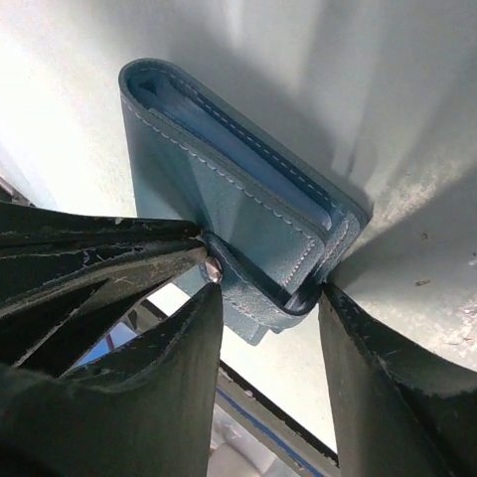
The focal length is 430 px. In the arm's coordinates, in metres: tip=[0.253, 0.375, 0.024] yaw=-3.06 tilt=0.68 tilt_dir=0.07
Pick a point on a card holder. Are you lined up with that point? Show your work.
Card holder: at (218, 176)
Where the gripper would land, going straight down: (271, 289)
Gap right in the image ~ -0.014 m
Gap up in the image ~ 0.048 m
Image right, in the arm's axes = (cos(yaw), sin(yaw)) = (cos(-3.06), sin(-3.06)) = (-0.997, -0.082)
Image up, in the arm's axes = (-sin(yaw), cos(yaw)) = (0.082, -0.997)
Move = gap right * image right + gap up * image up = -0.014 * (-0.997, -0.082) + 0.048 * (0.082, -0.997) = (0.018, -0.047) m
New position = tip + move = (0.253, 0.375) + (0.018, -0.047) = (0.271, 0.328) m
Distance to move = sqrt(0.018**2 + (-0.047)**2) = 0.050 m
Lined up (within 0.02 m)? 0.050 >= 0.02, so no
